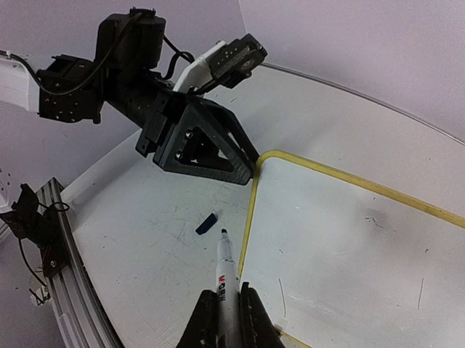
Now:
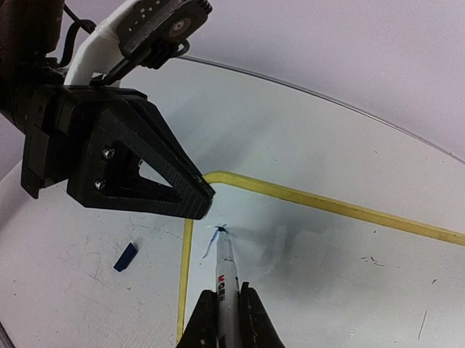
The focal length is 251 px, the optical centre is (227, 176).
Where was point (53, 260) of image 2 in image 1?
[144, 222]
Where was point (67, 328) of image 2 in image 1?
[145, 275]
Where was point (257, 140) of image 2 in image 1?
[325, 142]
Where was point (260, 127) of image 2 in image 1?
[329, 131]
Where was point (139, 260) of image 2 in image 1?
[217, 227]
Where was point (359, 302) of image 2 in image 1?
[367, 258]
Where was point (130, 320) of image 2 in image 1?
[200, 272]
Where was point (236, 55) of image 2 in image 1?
[313, 65]
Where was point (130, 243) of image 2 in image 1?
[212, 214]
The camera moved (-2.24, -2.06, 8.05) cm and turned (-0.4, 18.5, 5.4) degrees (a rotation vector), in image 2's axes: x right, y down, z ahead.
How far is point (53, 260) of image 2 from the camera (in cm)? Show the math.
In image 1: (144, 222)
Lens distortion: too large to triangulate
Estimated depth ~ 30.1 cm
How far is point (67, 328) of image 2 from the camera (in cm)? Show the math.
In image 1: (145, 275)
Lens distortion: too large to triangulate
Estimated depth ~ 24.0 cm
